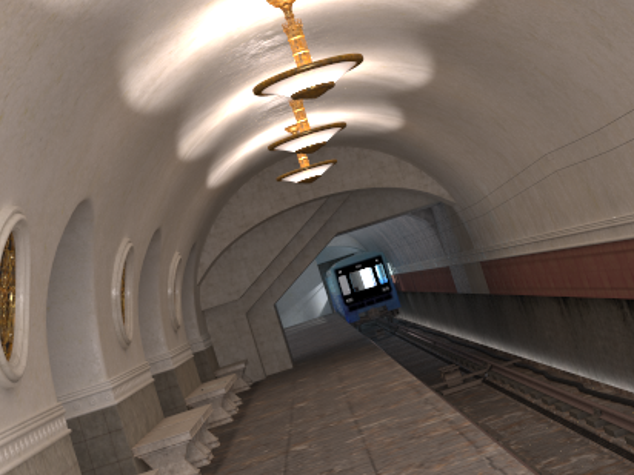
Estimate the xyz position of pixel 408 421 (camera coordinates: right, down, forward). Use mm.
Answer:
(870, 1753, 13034)

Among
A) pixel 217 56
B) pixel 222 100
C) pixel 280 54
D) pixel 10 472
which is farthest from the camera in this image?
pixel 222 100

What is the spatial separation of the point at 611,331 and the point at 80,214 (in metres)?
7.75

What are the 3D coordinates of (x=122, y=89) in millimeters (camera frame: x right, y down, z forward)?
(-1596, -1212, 11141)

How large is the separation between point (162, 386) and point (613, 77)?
31.4 ft

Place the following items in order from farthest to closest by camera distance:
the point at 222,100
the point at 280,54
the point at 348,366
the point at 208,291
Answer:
the point at 208,291, the point at 348,366, the point at 222,100, the point at 280,54

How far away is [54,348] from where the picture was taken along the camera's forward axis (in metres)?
13.5

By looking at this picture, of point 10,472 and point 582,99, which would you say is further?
point 582,99

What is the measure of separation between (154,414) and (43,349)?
218 inches

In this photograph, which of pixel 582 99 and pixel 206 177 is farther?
pixel 206 177

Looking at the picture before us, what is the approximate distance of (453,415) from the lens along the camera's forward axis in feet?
40.8

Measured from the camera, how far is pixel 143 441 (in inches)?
550

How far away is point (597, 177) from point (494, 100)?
1.98m

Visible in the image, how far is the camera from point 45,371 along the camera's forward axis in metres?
10.6

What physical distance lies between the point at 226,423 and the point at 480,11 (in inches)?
349

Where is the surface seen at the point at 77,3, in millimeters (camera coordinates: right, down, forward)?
(-1473, -1440, 8352)

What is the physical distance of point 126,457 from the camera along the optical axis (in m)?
13.5

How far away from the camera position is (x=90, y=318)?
13.5 m

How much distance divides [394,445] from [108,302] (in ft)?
13.3

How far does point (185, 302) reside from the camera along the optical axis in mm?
25479

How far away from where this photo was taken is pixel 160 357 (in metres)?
19.5

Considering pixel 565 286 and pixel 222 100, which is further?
pixel 565 286

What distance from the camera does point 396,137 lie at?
23.4 m
